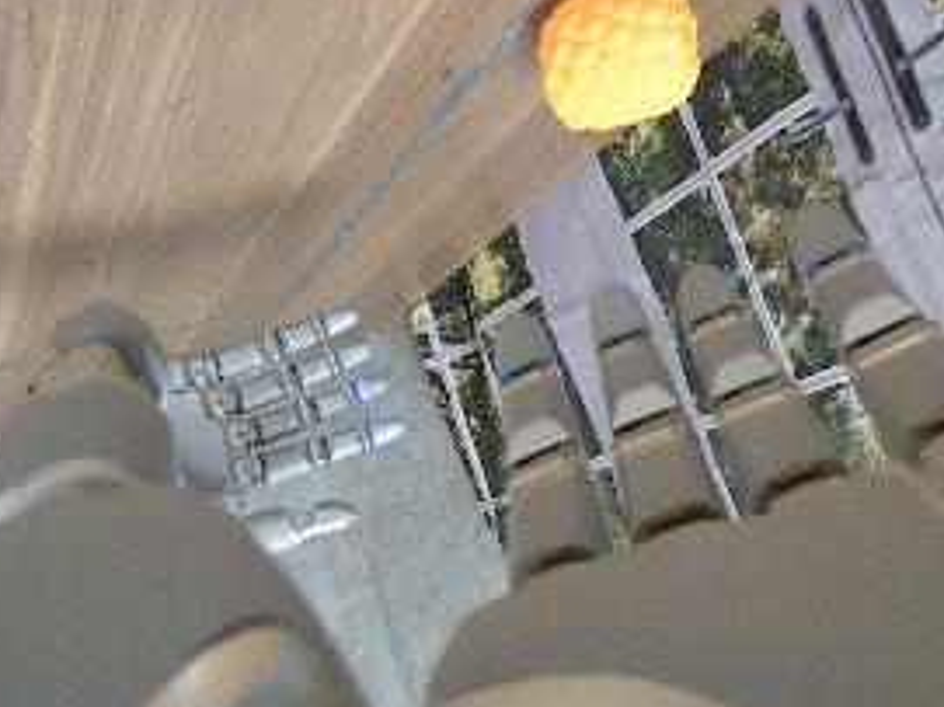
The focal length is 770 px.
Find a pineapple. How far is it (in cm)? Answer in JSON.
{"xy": [614, 47], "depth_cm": 44.6}
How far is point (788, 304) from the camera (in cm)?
66.5
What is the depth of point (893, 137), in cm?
57.9
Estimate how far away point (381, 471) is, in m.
1.018
